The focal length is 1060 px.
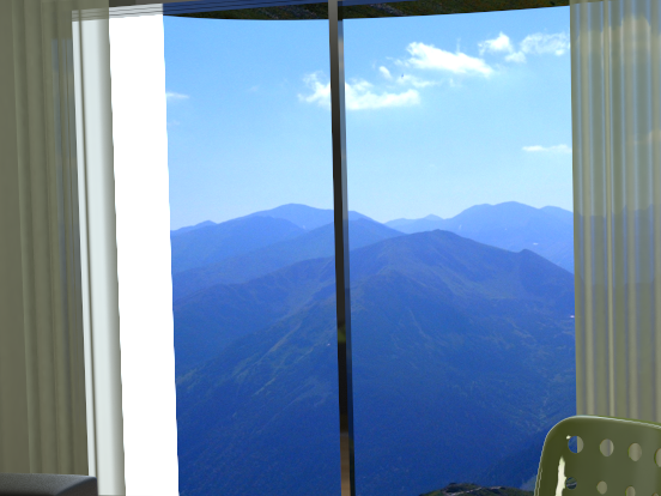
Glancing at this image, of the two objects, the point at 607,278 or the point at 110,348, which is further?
the point at 110,348

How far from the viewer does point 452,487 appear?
10990 millimetres

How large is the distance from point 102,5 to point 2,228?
1168 mm

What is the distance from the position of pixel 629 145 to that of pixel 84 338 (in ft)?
8.79

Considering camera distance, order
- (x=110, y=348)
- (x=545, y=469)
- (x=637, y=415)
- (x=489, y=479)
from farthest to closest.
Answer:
(x=489, y=479) > (x=110, y=348) > (x=637, y=415) > (x=545, y=469)

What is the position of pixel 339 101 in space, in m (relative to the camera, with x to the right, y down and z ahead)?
(0.04, -0.68, 4.97)

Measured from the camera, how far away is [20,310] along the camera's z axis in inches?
204

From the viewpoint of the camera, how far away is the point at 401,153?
36.4 ft

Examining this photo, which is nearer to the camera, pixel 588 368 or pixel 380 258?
pixel 588 368

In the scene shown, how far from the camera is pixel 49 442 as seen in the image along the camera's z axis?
5.17 meters

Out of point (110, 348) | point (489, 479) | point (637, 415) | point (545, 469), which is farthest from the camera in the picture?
point (489, 479)

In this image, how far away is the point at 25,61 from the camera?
17.2ft

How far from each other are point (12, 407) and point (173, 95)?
6.15 metres

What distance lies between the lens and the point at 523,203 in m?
10.8

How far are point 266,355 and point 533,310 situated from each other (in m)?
2.81

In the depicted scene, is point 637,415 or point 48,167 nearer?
point 637,415

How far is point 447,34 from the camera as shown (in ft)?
36.2

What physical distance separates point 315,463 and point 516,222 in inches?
129

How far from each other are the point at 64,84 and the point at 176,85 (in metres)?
5.87

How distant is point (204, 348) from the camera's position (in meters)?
11.0

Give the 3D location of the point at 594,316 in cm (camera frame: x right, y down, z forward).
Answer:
(113, 29, 450)

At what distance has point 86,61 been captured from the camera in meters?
5.09

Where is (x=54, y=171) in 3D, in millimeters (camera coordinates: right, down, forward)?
(-1316, -360, 5163)
